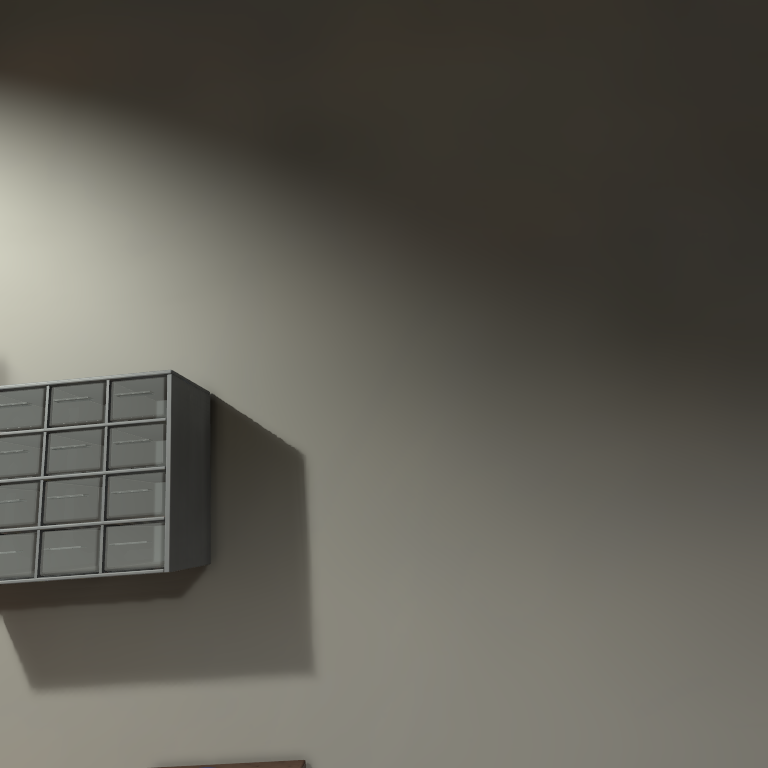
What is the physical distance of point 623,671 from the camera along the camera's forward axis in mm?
890

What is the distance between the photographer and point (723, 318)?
100.3 centimetres

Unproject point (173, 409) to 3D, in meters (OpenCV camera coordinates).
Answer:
(-0.321, 0.039, 0.881)

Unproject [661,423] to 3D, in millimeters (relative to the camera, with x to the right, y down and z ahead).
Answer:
(467, 66, 971)

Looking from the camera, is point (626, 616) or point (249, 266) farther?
point (249, 266)

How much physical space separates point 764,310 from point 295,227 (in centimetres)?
85.4

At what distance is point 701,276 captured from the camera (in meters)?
1.02

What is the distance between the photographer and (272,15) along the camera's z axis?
122.9cm

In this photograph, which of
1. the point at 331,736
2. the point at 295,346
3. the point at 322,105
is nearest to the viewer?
the point at 331,736

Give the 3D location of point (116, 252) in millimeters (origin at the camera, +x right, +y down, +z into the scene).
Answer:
(-522, -257, 1127)

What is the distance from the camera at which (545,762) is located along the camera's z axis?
0.87m

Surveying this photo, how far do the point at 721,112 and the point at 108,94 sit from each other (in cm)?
122.9

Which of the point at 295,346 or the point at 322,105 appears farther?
the point at 322,105

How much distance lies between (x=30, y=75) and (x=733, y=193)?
1447 millimetres

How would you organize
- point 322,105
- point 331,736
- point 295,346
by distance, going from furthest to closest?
1. point 322,105
2. point 295,346
3. point 331,736

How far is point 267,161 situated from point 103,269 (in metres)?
0.38

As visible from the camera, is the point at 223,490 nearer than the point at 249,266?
Yes

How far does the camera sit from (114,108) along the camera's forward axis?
120.6 cm

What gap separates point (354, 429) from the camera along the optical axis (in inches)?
39.75

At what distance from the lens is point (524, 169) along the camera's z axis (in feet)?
3.60

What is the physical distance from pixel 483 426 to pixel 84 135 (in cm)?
100.7

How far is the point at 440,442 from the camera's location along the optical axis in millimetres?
993

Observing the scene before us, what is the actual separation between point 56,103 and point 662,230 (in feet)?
4.10
